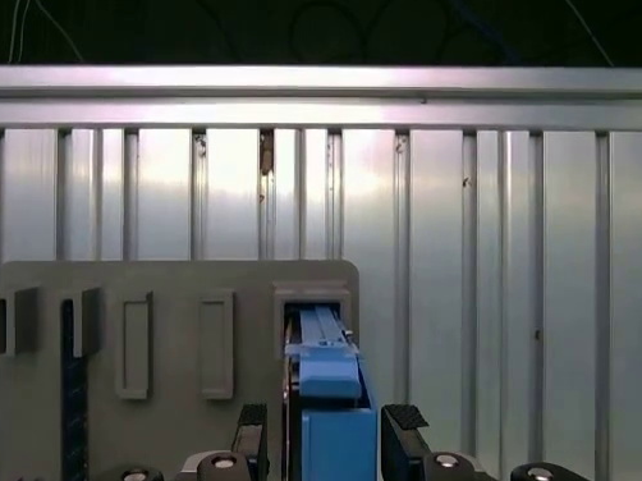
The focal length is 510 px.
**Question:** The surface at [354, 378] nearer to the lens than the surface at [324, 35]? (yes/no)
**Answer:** Yes.

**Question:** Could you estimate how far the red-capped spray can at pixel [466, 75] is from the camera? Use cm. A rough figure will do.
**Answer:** Red-capped spray can not visible.

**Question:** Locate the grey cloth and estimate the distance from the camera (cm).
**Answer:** No grey cloth in this image.

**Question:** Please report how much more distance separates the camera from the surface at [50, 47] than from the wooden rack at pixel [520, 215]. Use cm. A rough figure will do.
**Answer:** Wooden rack not visible.

